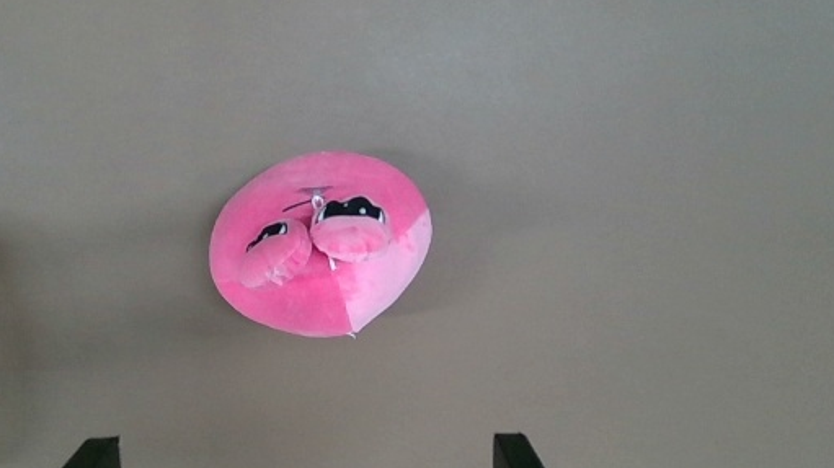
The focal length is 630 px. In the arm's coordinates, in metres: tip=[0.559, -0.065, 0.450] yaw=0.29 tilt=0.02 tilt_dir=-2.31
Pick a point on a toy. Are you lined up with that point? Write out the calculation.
Toy: pixel (319, 245)
Going straight down, the gripper lands at: (338, 253)
Error right in the image ≈ -0.013 m
Error up in the image ≈ 0.004 m
Image right, in the arm's axes = (cos(yaw), sin(yaw)) = (cos(0.29), sin(0.29)) = (0.958, 0.286)
Image up, in the arm's axes = (-sin(yaw), cos(yaw)) = (-0.286, 0.958)
Move = error right × image right + error up × image up = -0.013 × (0.958, 0.286) + 0.004 × (-0.286, 0.958) = (-0.014, 0.000) m
New position = tip + move = (0.559, -0.065) + (-0.014, 0.000) = (0.545, -0.065) m
Distance to move = √((-0.014)² + 0.000²) = 0.014 m
Lined up (within 0.02 m)? 0.014 < 0.02, so yes
